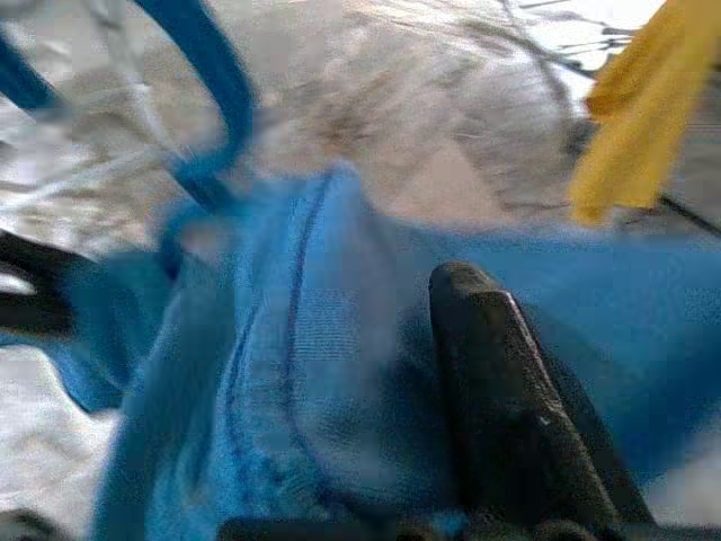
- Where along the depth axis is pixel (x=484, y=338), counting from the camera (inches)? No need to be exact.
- Around 3 in.
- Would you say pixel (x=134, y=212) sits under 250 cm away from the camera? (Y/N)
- Y.
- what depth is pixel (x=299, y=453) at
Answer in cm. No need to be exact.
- Around 7 cm.
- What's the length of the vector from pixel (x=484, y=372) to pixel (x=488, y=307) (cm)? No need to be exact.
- Around 1 cm.
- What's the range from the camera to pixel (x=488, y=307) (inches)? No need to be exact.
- Around 3 in.
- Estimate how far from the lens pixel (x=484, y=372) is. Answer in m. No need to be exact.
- Around 0.06 m.
